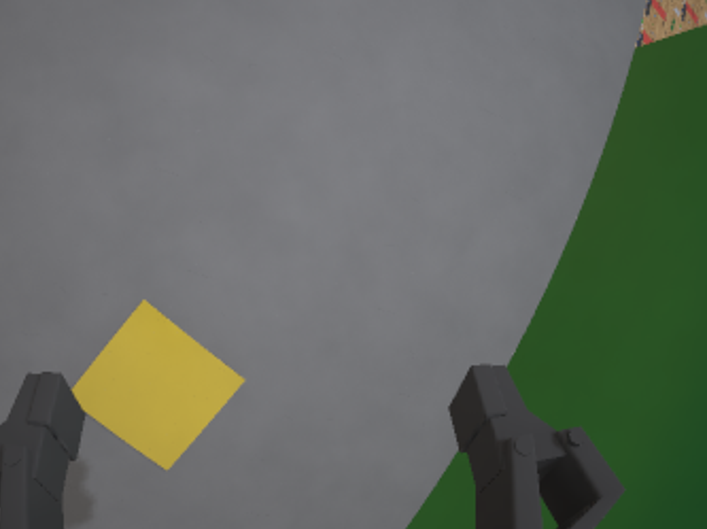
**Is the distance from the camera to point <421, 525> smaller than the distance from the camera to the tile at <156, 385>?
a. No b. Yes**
a.

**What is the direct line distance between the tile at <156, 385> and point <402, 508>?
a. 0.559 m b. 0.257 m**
b.

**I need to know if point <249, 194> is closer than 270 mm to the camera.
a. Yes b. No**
b.

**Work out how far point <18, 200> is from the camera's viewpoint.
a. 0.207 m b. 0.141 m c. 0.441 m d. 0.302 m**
d.

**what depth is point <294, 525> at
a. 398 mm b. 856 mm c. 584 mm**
a.

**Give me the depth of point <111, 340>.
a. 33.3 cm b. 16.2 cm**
a.

